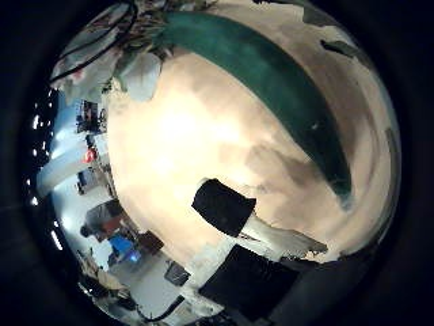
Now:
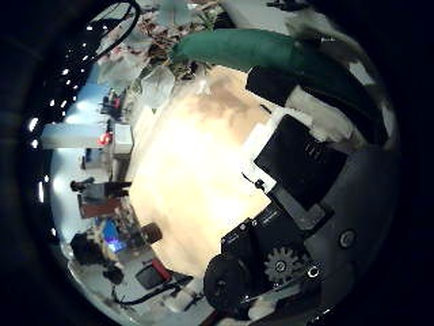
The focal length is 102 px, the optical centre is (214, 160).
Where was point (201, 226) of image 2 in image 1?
[189, 236]
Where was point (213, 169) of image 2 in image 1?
[163, 143]
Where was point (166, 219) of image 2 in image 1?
[153, 227]
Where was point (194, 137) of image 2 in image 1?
[130, 104]
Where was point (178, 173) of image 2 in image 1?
[133, 168]
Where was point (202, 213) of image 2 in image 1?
[182, 221]
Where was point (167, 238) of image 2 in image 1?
[167, 244]
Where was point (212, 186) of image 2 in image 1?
[174, 178]
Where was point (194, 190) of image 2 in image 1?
[157, 190]
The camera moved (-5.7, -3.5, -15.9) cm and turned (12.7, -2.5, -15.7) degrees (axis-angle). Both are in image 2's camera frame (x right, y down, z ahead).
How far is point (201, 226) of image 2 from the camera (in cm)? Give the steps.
Match in image 1: (189, 236)
Lens distortion: too large to triangulate
Depth by eye: about 32.5 cm
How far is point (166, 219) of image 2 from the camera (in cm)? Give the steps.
Match in image 1: (153, 227)
Lens distortion: too large to triangulate
Depth by eye: about 43.2 cm
